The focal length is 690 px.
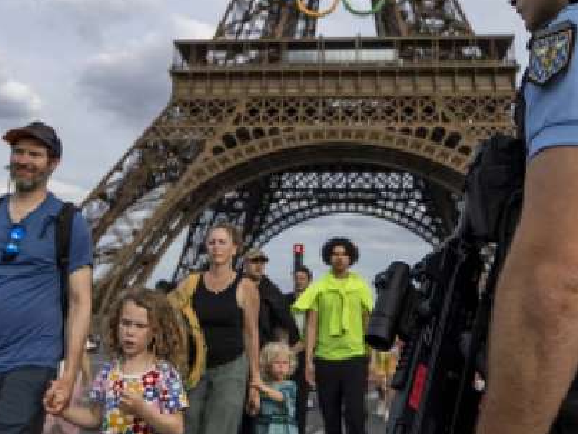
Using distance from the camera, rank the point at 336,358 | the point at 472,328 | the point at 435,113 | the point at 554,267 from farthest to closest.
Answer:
1. the point at 435,113
2. the point at 336,358
3. the point at 472,328
4. the point at 554,267

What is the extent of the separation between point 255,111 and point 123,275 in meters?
6.62

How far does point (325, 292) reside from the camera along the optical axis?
5.63 meters

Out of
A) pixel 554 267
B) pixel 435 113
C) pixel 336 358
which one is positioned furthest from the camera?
pixel 435 113

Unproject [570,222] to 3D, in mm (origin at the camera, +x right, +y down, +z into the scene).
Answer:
(448, 8, 1080)

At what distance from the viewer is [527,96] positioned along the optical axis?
4.22 ft

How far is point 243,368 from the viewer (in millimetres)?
4292

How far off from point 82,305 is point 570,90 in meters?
2.61

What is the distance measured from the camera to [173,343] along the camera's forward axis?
10.9 feet

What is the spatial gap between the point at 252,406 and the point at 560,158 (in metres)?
3.78

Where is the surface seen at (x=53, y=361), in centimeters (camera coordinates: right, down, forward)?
(-105, 64, 316)

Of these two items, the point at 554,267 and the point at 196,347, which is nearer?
the point at 554,267

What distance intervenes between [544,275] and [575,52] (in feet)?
1.32

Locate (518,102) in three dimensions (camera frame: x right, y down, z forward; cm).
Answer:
(47, -23, 136)

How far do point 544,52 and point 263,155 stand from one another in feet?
63.8

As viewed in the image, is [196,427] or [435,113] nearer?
[196,427]

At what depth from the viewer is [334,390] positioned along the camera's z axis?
5.44 m

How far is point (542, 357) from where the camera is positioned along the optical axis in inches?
42.8

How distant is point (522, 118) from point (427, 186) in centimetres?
2759

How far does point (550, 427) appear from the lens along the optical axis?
3.78ft

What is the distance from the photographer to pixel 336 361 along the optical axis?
5.44 meters

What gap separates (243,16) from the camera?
2415 cm
